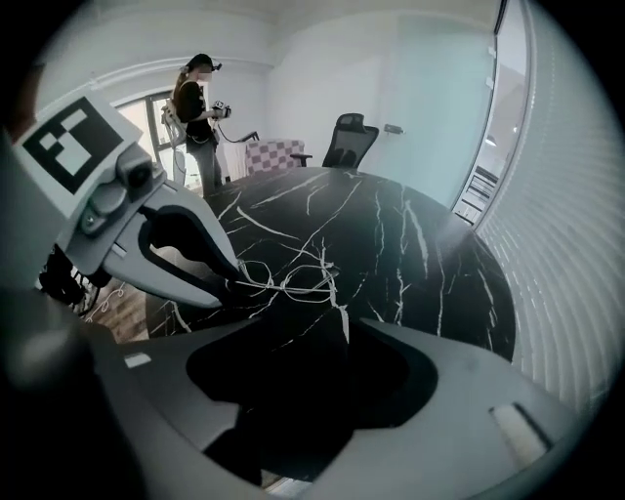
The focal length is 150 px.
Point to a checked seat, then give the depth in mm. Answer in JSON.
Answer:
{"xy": [273, 154], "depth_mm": 1250}

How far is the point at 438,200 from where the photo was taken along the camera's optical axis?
119.5 centimetres

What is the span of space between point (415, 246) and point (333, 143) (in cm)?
156.7

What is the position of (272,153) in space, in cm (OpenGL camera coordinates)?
(-37.4, 88.7, -123.7)

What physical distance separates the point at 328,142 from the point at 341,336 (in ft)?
7.062

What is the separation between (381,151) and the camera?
1.333m

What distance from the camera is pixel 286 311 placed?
0.472ft

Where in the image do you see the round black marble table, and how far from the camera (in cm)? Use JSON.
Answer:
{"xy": [420, 243], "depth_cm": 23.9}

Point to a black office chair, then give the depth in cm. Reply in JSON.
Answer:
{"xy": [347, 137], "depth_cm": 123.0}

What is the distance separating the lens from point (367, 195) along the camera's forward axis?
15.17 inches

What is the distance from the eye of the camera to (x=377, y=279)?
17.9cm

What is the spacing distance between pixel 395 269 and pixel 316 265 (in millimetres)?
112

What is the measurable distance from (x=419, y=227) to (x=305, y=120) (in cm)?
232.9

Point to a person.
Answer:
[200,106]

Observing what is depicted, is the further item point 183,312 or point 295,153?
point 295,153

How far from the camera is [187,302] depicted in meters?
0.090

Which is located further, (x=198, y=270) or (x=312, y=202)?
(x=312, y=202)

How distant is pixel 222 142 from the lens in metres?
2.110

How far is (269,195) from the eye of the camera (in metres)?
0.352

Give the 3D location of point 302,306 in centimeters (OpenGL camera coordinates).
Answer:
(-1.1, -6.2, -14.9)

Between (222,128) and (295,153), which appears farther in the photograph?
(222,128)
